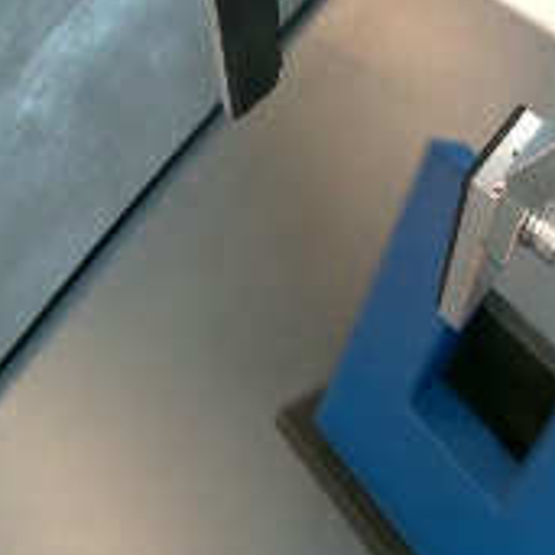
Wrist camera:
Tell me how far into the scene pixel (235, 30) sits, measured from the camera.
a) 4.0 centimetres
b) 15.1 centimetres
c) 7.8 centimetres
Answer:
b)
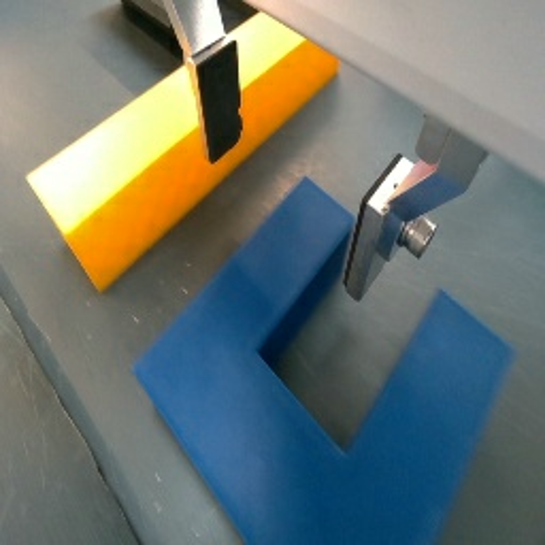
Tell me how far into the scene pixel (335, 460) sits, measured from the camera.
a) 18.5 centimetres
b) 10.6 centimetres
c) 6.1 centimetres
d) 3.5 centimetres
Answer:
b)
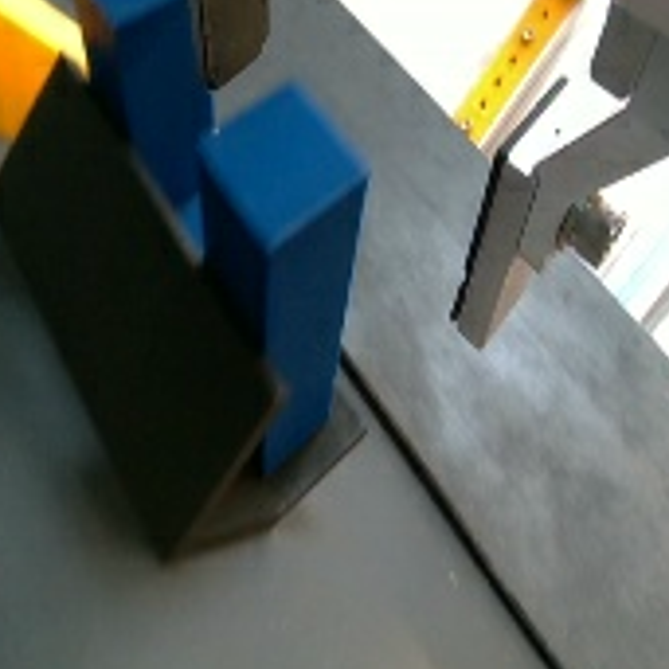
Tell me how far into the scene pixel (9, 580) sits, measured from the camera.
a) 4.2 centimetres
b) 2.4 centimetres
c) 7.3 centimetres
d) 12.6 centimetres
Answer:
d)
